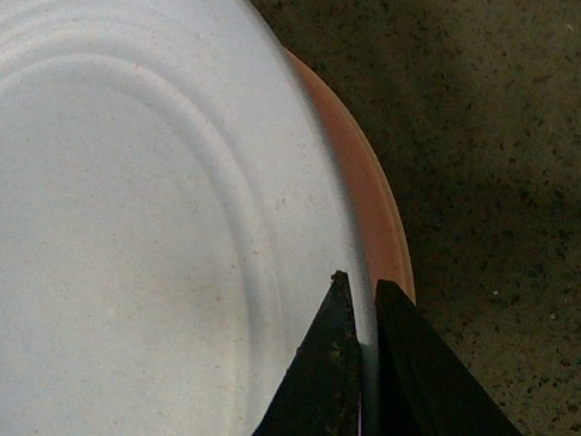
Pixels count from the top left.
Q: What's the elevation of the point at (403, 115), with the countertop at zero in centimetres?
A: Relative to the countertop, the height of the point at (403, 115) is 0.0 cm.
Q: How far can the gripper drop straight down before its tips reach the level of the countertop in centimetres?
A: The tool tip's height over the countertop is 8.3 cm.
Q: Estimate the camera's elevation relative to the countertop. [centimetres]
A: The camera is 18.1 cm above the countertop.
